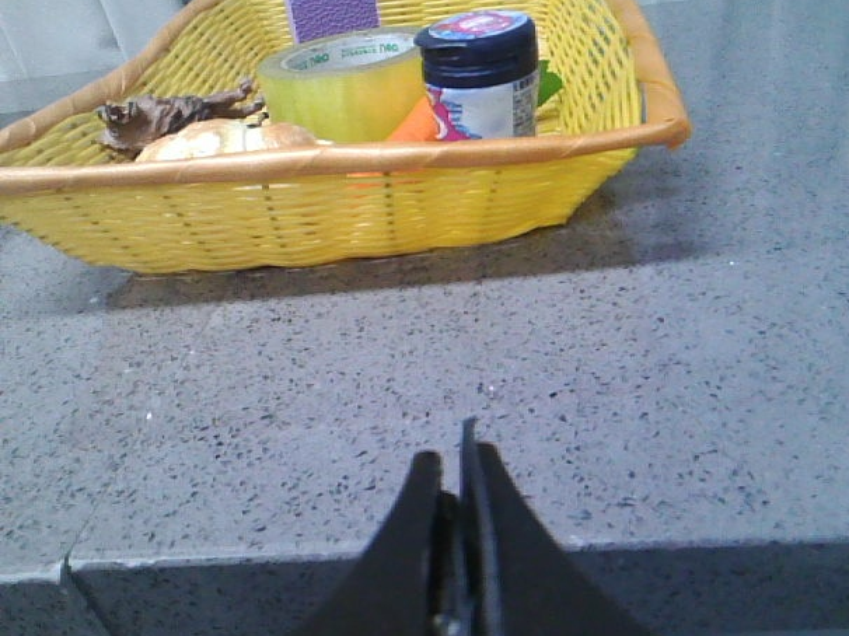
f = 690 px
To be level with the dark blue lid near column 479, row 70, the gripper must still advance 0.19 meters.
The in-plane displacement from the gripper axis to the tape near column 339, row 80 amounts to 0.06 meters to the left and 0.06 meters up.
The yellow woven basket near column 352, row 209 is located 0.17 meters from the end effector's fingertips.
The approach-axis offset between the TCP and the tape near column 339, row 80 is 0.28 meters.
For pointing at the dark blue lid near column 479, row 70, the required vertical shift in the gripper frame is up.
